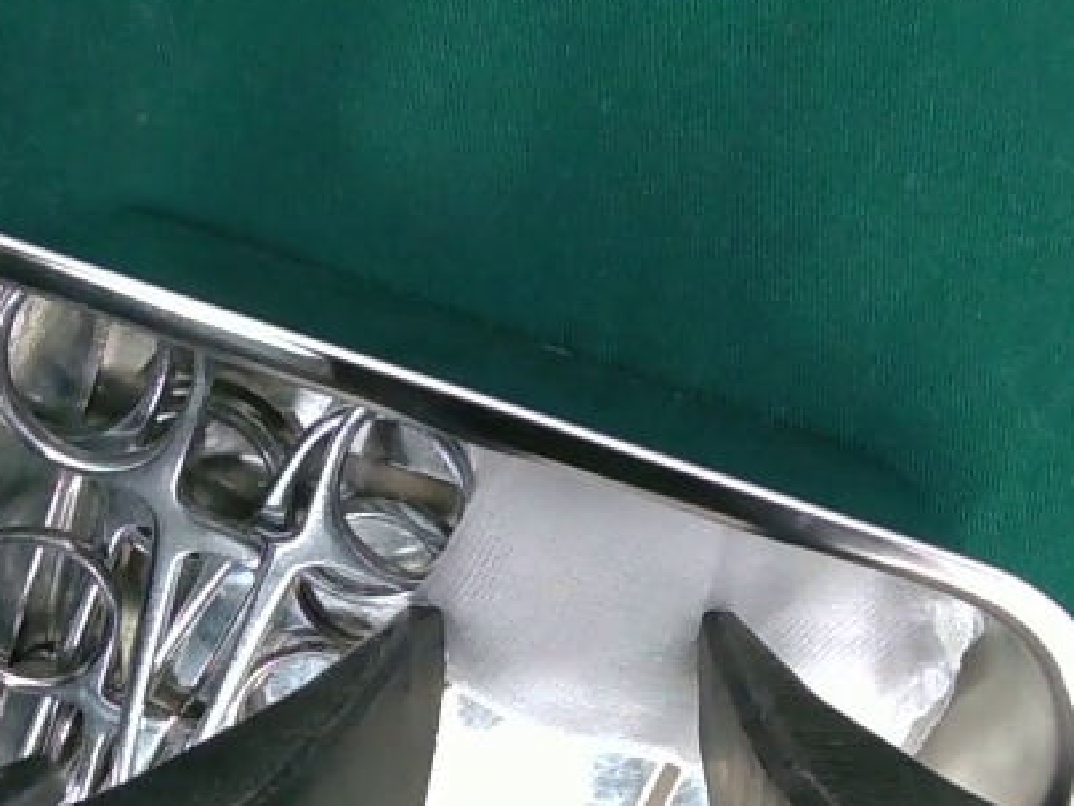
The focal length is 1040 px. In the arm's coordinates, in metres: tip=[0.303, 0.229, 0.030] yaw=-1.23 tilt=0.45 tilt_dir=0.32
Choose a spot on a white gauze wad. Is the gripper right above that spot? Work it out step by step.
White gauze wad: pixel (596, 578)
Spot straight below the gripper: (567, 642)
Error right in the image: about 0.004 m
Error up in the image: about 0.012 m
Image right, in the arm's axes = (cos(yaw), sin(yaw)) = (cos(-1.23), sin(-1.23)) = (0.334, -0.942)
Image up, in the arm's axes = (-sin(yaw), cos(yaw)) = (0.942, 0.334)
Move = error right * image right + error up * image up = 0.004 * (0.334, -0.942) + 0.012 * (0.942, 0.334) = (0.013, 0.000) m
Target = tip + move = (0.303, 0.229) + (0.013, 0.000) = (0.316, 0.229) m
Distance to move = sqrt(0.013^2 + 0.000^2) = 0.013 m
Lined up (within 0.02 m)? 0.013 < 0.02, so yes
